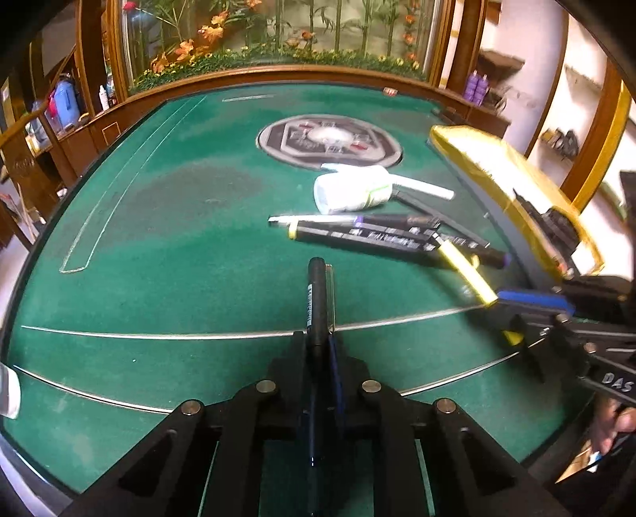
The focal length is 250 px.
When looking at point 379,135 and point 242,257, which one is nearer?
point 242,257

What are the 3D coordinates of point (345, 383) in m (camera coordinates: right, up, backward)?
(0.011, -0.040, -0.082)

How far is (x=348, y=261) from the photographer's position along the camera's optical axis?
0.17m

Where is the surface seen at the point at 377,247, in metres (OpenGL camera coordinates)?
(0.044, 0.018, -0.165)

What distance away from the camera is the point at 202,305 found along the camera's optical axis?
5.62 inches

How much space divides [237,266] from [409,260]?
125 millimetres

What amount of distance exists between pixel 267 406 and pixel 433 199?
24.3 cm

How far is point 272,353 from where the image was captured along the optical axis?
0.13m

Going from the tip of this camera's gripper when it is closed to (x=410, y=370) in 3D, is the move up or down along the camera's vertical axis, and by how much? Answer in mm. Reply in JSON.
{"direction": "down", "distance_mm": 21}

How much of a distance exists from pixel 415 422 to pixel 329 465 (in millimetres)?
62

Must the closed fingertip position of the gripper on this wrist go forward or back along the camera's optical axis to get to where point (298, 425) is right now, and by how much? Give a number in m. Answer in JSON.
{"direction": "back", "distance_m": 0.065}

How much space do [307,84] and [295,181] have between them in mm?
530

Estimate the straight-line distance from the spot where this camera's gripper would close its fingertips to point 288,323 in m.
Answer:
0.02

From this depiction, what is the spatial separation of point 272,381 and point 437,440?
0.06 meters

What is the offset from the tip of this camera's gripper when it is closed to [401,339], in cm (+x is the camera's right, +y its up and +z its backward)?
(5.3, -0.5, -0.7)

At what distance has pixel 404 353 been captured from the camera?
133 millimetres

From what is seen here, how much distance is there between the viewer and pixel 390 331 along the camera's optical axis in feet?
0.46

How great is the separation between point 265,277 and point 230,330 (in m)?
0.04

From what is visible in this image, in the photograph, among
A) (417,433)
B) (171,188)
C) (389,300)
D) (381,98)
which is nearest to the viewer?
(417,433)

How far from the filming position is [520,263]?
184 millimetres

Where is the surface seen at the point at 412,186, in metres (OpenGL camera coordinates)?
(0.103, 0.092, -0.230)

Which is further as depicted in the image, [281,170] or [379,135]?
[379,135]

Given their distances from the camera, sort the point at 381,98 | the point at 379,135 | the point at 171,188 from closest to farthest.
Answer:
1. the point at 171,188
2. the point at 379,135
3. the point at 381,98

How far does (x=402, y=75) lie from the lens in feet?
3.25

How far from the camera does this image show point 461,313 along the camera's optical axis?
0.491ft

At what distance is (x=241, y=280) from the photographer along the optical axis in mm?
156
